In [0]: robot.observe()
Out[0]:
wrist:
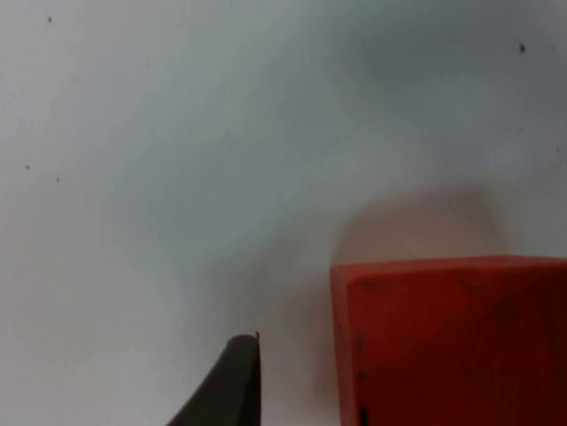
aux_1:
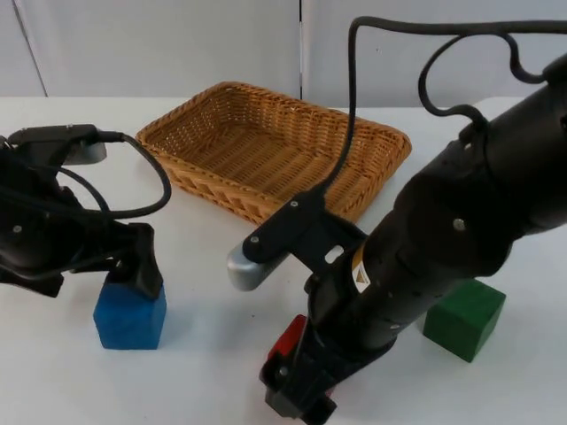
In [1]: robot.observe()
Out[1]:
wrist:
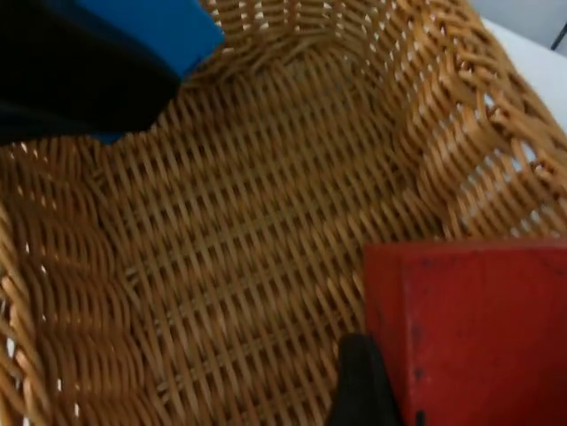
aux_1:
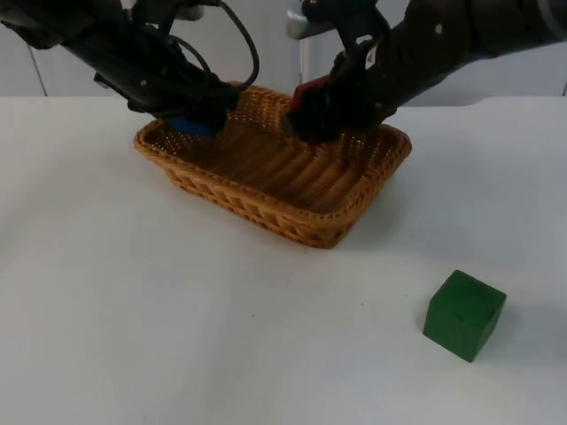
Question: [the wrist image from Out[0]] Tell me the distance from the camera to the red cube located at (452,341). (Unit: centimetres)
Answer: Approximately 9.5cm

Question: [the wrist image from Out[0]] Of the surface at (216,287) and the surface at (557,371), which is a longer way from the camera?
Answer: The surface at (216,287)

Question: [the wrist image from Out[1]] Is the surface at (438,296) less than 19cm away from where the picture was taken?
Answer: Yes

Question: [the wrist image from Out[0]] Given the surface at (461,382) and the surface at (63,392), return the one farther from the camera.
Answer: The surface at (63,392)

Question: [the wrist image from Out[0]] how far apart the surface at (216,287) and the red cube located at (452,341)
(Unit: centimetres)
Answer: Approximately 6.7cm

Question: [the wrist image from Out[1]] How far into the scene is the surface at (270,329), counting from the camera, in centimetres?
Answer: Approximately 21.3cm

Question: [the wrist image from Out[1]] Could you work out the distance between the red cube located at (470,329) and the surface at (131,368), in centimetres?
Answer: Approximately 14.6cm

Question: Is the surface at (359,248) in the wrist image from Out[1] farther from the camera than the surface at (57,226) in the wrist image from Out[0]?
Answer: Yes

